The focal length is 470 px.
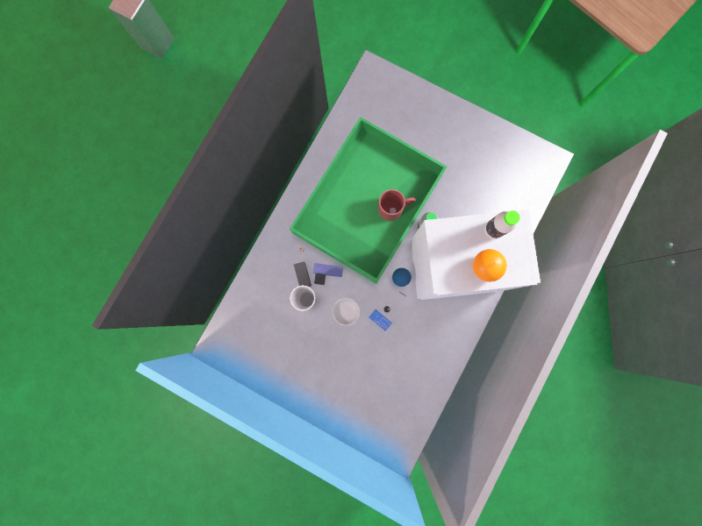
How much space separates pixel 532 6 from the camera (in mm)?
2185

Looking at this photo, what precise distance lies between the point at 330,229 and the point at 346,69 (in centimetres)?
108.6

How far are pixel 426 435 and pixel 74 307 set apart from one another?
163.7 centimetres

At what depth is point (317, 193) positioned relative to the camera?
1.40 metres

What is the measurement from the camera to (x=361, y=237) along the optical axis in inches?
56.03

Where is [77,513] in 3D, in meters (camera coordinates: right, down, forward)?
(-1.150, 1.054, 1.957)

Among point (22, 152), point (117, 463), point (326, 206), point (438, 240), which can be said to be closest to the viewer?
point (438, 240)

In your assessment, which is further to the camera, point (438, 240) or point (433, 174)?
point (433, 174)

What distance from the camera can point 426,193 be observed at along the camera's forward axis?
4.710 feet

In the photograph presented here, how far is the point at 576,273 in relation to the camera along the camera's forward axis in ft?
3.94

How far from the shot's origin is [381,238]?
142.2 centimetres

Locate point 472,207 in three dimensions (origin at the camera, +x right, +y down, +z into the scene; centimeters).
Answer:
(37.4, -17.1, 143.1)

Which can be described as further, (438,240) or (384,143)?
(384,143)

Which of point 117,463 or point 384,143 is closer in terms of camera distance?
point 384,143

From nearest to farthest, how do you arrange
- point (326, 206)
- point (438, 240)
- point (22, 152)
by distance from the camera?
1. point (438, 240)
2. point (326, 206)
3. point (22, 152)

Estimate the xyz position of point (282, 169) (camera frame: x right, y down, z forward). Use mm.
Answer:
(-288, -396, 1970)

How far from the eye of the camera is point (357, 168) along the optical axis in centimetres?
144.9

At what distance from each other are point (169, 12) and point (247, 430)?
80.53 inches

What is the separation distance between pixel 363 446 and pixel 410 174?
829 mm

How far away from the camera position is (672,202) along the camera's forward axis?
1586 millimetres

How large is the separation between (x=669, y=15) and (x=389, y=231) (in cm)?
133.2

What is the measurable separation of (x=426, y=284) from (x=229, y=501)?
1.41 metres

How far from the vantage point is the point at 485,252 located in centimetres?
104.3
